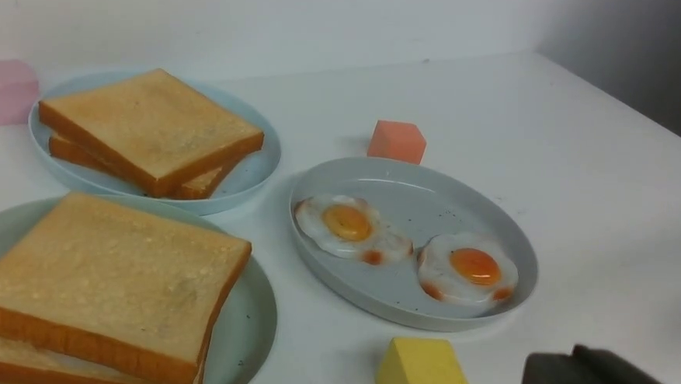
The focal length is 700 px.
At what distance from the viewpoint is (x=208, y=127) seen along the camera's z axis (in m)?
0.554

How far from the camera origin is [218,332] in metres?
0.409

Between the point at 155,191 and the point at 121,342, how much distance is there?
17.6 centimetres

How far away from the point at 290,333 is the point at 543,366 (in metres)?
0.341

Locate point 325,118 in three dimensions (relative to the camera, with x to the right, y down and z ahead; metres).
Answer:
(-0.015, -0.075, 0.720)

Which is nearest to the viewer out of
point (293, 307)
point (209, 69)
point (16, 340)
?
point (16, 340)

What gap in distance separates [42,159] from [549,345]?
1.288ft

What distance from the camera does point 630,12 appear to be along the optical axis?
1029mm

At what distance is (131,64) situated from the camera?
61.6 centimetres

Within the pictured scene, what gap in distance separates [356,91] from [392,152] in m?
0.208

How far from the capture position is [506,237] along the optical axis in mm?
570

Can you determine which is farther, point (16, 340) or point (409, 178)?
point (409, 178)

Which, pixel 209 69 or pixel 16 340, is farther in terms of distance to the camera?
pixel 209 69

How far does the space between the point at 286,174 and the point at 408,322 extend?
0.627 feet

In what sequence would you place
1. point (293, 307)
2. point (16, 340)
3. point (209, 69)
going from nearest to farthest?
point (16, 340) → point (293, 307) → point (209, 69)

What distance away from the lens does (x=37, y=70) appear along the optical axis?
567mm

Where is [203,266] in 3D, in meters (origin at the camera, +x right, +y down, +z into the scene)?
(-0.077, 0.042, 0.388)

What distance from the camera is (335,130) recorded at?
0.701 metres

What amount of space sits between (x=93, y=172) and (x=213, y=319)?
0.193 metres

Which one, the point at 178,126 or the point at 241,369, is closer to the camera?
the point at 241,369

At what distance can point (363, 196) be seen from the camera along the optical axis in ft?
1.912

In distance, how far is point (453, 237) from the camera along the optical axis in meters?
0.557

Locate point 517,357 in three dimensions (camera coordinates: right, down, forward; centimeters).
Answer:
(12.1, 11.3, 48.2)
